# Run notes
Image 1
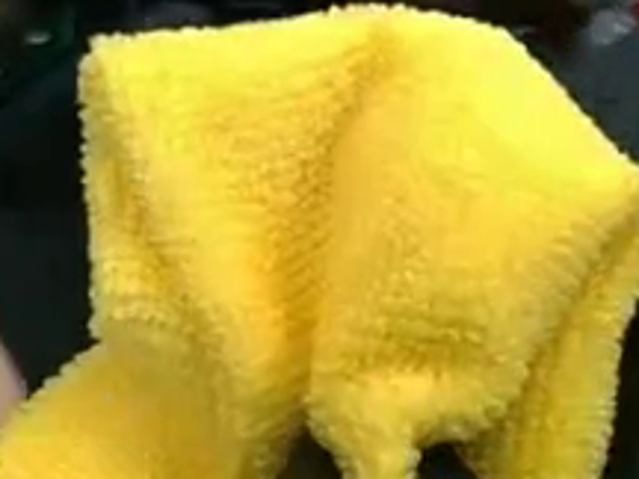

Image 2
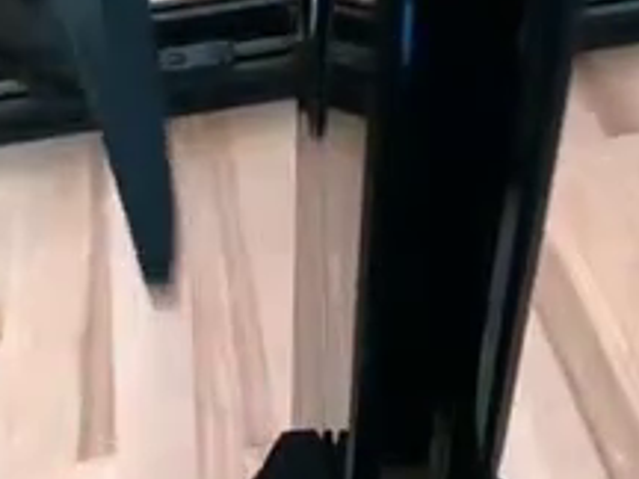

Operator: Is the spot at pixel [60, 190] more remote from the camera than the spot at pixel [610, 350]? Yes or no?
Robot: yes
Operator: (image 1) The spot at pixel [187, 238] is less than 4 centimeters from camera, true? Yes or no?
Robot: no
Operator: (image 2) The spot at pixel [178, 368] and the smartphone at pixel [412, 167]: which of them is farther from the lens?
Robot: spot at pixel [178, 368]
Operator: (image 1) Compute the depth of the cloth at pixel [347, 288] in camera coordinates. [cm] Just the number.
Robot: 10.0
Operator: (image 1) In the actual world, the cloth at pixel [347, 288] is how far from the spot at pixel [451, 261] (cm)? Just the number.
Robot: 1.1
